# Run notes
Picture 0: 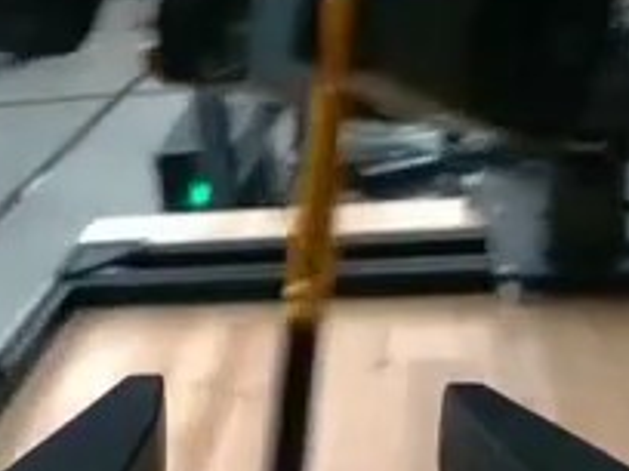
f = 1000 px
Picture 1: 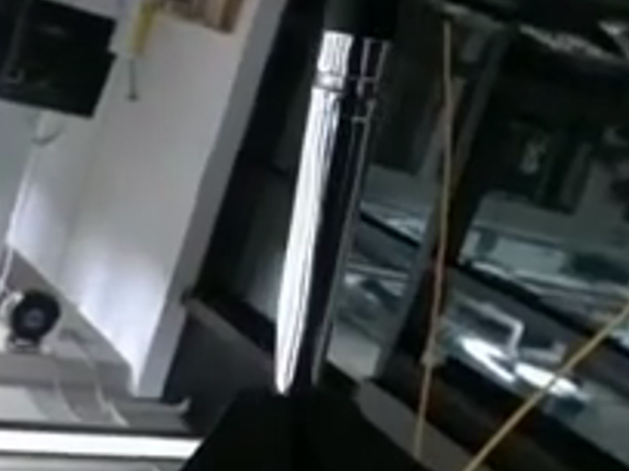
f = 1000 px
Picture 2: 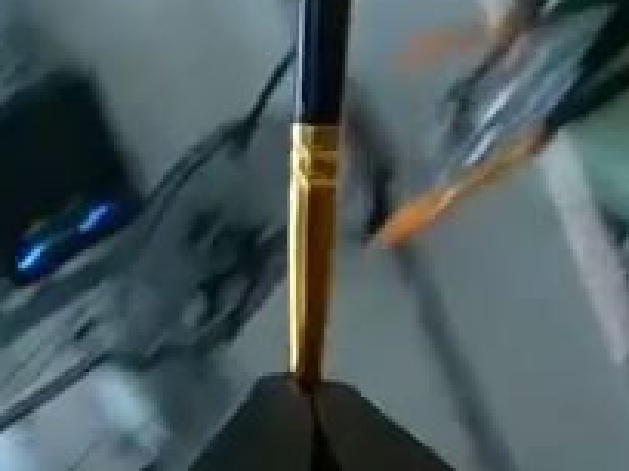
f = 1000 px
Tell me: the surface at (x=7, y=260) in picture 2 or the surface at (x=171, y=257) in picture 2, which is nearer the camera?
surface at (x=171, y=257) in picture 2
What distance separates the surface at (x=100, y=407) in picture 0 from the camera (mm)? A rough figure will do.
95
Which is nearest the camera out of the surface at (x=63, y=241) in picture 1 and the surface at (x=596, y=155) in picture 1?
surface at (x=596, y=155) in picture 1
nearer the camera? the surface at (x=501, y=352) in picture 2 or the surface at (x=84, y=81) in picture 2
surface at (x=501, y=352) in picture 2
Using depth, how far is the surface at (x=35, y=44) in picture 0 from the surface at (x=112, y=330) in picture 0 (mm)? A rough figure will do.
510
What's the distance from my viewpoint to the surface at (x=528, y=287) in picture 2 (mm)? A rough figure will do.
1881
